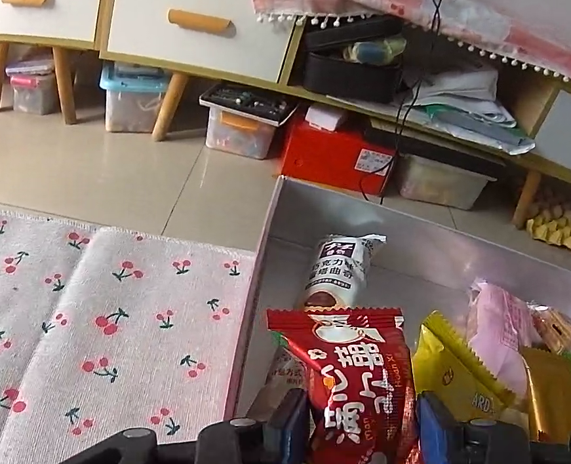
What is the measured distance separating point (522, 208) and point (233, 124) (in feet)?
2.30

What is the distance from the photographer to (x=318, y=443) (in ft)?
0.41

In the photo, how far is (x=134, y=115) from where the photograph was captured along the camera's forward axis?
102.2cm

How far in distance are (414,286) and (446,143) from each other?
29.29 inches

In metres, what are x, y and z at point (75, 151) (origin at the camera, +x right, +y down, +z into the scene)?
(-0.441, -0.174, 0.948)

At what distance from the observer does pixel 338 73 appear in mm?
890

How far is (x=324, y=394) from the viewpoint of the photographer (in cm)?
13.3

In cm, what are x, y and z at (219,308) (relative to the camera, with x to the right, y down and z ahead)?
(-3.6, 4.0, 25.6)

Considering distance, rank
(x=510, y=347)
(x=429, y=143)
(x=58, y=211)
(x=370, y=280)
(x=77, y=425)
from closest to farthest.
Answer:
(x=77, y=425)
(x=510, y=347)
(x=370, y=280)
(x=58, y=211)
(x=429, y=143)

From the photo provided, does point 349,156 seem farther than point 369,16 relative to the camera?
Yes

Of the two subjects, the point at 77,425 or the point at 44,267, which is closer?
the point at 77,425

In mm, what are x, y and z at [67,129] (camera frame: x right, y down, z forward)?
(-493, -237, 1004)

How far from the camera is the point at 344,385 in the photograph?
0.14m

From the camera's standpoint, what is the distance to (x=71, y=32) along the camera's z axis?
2.846ft

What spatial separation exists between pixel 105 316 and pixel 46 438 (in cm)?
7.3

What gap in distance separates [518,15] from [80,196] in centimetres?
107.1

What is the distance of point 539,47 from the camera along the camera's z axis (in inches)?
34.08

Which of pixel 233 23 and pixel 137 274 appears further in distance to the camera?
pixel 233 23

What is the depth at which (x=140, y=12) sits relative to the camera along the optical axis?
2.777ft

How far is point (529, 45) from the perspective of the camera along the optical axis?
0.86 meters

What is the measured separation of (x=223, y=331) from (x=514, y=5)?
1.16m

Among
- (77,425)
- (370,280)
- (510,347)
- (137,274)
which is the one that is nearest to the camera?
(77,425)

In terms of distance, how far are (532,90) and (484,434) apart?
1.05m
